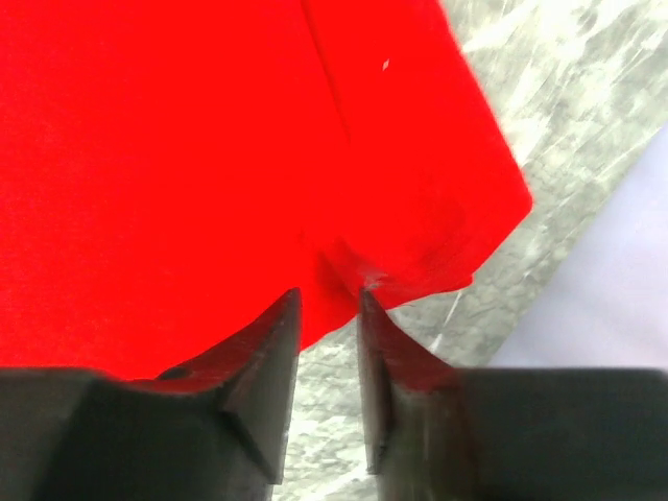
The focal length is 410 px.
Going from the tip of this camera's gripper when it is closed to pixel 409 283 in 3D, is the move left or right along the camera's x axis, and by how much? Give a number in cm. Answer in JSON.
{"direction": "right", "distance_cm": 3.3}

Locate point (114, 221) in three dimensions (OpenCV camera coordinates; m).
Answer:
(-0.081, -0.009, 0.145)

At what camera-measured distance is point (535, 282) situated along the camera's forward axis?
0.685 feet

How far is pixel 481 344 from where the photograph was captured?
21.7 centimetres

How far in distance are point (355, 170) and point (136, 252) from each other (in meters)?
0.087

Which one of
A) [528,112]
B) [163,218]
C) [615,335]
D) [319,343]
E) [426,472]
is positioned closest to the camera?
[426,472]

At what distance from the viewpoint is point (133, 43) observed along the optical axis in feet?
0.404

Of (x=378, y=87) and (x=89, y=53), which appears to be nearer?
(x=89, y=53)

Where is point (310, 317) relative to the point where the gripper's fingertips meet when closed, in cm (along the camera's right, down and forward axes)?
(-0.9, 1.2, 3.1)

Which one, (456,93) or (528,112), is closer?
(456,93)

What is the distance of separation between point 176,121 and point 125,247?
51 mm

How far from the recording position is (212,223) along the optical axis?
0.153 meters

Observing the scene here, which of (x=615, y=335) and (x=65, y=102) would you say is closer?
(x=65, y=102)

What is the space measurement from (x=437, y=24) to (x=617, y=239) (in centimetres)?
14.8

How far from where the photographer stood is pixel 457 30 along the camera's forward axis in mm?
149

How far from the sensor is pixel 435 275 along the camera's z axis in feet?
0.546

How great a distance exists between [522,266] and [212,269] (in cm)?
14.6

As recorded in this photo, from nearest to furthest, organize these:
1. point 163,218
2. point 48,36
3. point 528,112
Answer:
point 48,36, point 163,218, point 528,112

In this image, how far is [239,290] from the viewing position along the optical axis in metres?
0.167

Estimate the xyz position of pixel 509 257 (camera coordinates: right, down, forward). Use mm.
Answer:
(81, 4, 198)

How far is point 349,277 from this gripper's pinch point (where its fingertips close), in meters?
0.021

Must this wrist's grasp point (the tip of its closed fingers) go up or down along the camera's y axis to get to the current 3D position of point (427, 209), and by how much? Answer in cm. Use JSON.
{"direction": "up", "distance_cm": 3.4}

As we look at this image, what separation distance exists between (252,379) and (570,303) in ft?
0.665

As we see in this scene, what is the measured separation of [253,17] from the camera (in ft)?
0.419

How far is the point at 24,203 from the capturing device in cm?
13.5

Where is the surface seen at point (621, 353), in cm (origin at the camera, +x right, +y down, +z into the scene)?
(14.7, 5.5, 21.4)

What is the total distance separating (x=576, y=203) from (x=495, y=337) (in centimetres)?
7.9
